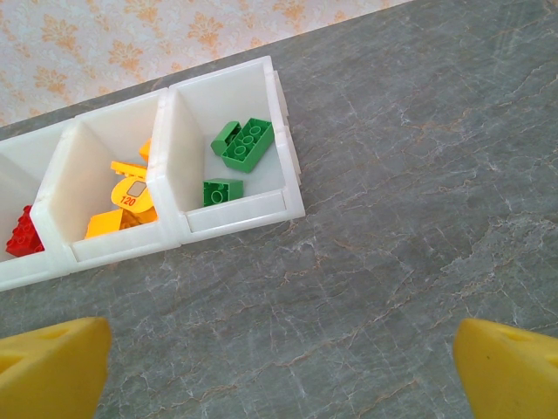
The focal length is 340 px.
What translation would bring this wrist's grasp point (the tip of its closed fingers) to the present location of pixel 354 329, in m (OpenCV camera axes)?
(0.055, 0.060, 0.170)

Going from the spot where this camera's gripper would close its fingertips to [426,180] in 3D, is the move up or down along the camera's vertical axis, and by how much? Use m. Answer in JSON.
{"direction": "up", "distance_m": 0.060}

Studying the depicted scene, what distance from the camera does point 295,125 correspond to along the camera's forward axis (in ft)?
1.352

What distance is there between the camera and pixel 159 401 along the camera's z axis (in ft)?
0.885

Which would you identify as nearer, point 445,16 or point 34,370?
point 34,370

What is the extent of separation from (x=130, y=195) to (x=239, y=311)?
6.82 inches

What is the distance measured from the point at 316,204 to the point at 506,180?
6.80 inches

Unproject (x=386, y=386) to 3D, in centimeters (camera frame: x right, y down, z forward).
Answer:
(7.3, 12.5, 23.6)

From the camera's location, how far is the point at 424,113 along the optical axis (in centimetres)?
37.2

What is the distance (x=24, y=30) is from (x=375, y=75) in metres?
0.527

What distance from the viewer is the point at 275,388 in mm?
254

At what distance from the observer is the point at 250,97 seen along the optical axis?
392 mm

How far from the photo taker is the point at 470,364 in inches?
3.42

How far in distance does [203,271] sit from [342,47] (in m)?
0.364

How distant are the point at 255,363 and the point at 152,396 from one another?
0.294 feet

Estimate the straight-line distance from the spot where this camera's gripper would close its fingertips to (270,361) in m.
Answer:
0.193

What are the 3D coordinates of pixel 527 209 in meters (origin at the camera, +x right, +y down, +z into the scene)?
(0.204, 0.003, 0.282)

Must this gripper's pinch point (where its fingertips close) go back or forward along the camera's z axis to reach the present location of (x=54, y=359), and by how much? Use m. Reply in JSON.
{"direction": "back", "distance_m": 0.022}

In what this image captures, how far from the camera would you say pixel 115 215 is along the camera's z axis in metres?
0.351

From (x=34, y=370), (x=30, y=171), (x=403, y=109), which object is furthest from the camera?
(x=30, y=171)

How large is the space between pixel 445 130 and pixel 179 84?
29.2cm

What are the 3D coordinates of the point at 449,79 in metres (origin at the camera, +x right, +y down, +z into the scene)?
(0.193, -0.147, 0.391)

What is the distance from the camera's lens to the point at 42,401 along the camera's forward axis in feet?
0.225

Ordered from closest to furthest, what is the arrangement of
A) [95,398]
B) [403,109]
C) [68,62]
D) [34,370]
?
1. [34,370]
2. [95,398]
3. [403,109]
4. [68,62]

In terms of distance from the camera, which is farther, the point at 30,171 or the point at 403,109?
the point at 30,171

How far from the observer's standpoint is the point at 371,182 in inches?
13.29

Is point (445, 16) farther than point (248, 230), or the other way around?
point (445, 16)
